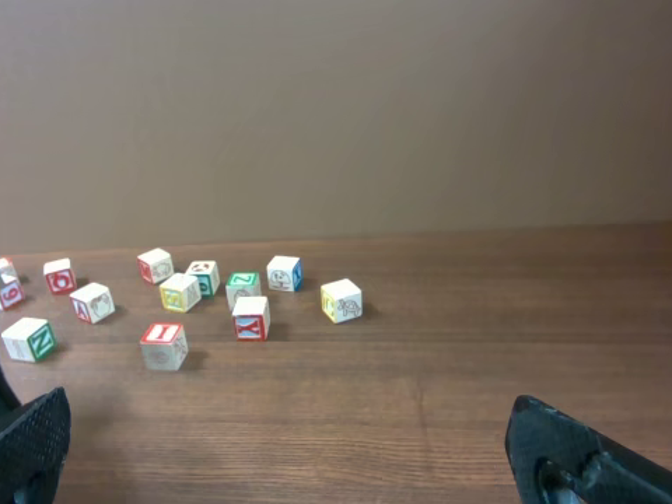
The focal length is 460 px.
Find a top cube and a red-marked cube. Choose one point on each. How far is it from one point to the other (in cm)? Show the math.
Top cube: at (284, 266), depth ≈ 50.1 cm
Red-marked cube: at (58, 268), depth ≈ 54.6 cm
Difference in the image plane ≈ 27.4 cm
Depth difference = 54.6 − 50.1 = 4.5 cm
Total distance = √(difference in the image plane² + depth difference²) = √(27.4² + 4.5²) = 27.8 cm
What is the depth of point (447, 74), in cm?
54.0
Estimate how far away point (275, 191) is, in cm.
61.7
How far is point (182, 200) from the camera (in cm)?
63.1
